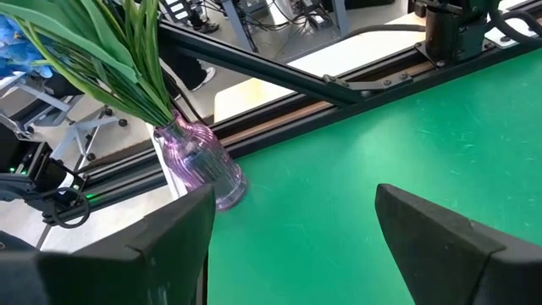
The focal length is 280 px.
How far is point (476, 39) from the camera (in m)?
0.31
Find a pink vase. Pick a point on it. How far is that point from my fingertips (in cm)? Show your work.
Where the fingertips would meet: pixel (296, 197), depth: about 10.9 cm
Pink vase: pixel (198, 160), depth: about 29.4 cm
Forward = object depth - fingertip depth = 29.4 - 10.9 = 18.5 cm
Right of the fingertips: about -8.7 cm
Down from the fingertips: about -0.7 cm
Distance = sqrt(forward^2 + right^2 + down^2) = sqrt(18.5^2 + (-8.7)^2 + (-0.7)^2) = 20.5 cm
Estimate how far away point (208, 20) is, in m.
2.94
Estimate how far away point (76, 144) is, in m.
2.49
